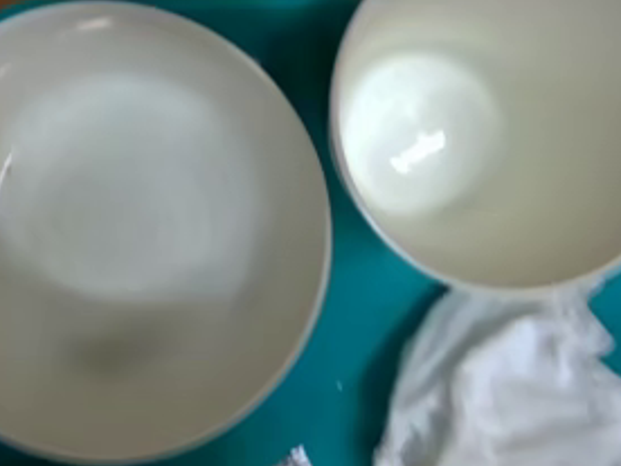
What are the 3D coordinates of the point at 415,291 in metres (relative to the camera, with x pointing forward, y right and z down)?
(0.242, 0.033, 0.019)

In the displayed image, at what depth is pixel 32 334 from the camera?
21.1 cm

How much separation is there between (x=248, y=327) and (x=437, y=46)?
101 mm

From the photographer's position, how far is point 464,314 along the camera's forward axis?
22.8 cm

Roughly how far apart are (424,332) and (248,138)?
0.259ft

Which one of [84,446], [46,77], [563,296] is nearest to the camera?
[84,446]

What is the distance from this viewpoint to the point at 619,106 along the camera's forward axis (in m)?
0.180

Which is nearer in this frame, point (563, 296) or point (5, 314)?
point (5, 314)

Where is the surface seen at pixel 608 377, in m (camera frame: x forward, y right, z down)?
(0.213, 0.083, 0.040)

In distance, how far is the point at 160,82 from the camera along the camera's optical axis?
0.218 metres

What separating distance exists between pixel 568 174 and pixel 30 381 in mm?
156

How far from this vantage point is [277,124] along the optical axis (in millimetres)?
212

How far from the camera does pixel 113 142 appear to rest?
22.1cm

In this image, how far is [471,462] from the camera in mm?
208

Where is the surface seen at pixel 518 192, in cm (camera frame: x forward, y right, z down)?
(21.9, 5.9, -1.1)

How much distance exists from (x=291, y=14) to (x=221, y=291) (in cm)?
8.5

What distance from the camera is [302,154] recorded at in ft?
0.682

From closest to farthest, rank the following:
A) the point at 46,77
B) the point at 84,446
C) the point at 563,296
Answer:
1. the point at 84,446
2. the point at 46,77
3. the point at 563,296

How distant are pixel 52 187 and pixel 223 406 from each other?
0.293 feet

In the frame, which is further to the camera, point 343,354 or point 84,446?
point 343,354

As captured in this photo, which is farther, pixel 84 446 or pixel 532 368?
pixel 532 368

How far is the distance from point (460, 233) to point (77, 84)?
121 mm

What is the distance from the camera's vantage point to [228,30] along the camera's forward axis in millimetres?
220
